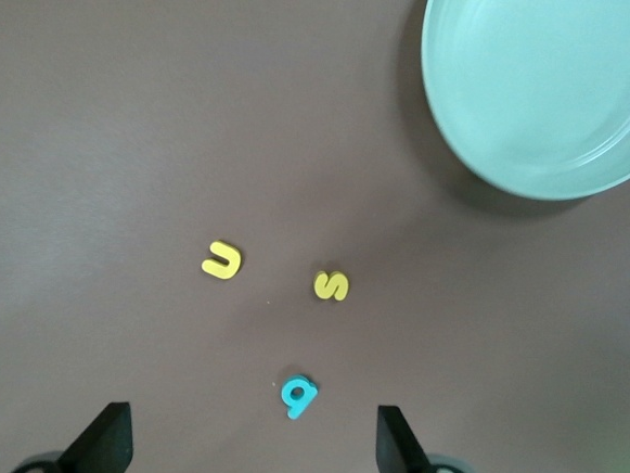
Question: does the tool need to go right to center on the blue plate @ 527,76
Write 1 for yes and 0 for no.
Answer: 1

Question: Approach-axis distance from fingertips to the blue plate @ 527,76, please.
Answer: 0.139 m.

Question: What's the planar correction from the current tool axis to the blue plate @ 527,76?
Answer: 0.177 m right, 0.171 m up.

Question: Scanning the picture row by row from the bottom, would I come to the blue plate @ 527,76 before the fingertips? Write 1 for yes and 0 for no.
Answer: 0.

